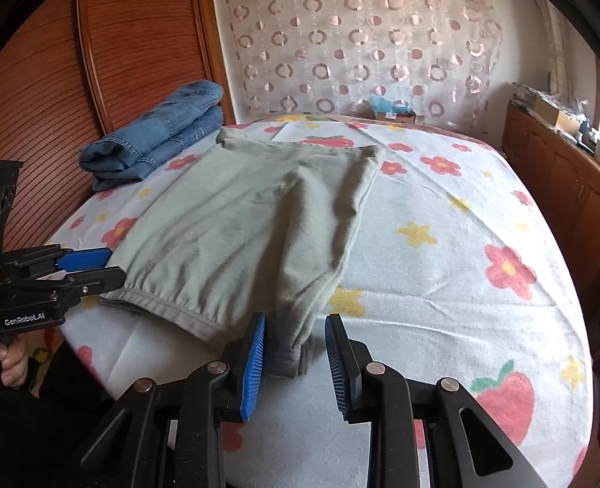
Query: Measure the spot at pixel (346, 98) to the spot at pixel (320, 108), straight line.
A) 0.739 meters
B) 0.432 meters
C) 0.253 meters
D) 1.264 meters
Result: C) 0.253 meters
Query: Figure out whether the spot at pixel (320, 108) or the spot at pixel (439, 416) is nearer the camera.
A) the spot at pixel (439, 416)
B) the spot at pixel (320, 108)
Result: A) the spot at pixel (439, 416)
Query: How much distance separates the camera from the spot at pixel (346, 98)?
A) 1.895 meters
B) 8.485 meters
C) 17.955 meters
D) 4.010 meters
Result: A) 1.895 meters
